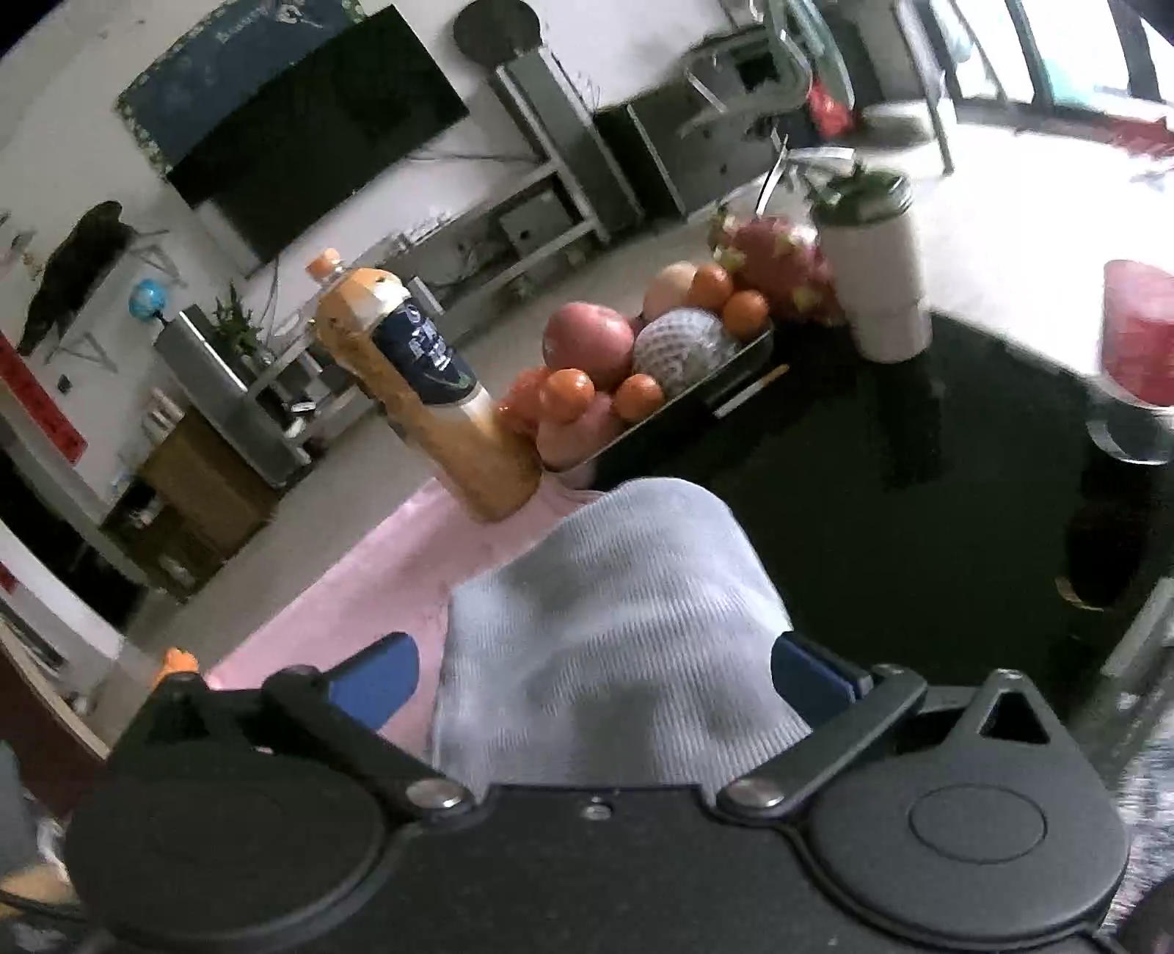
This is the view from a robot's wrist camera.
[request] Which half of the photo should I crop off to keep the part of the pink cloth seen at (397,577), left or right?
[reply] right
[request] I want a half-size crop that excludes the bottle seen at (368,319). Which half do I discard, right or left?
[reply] left
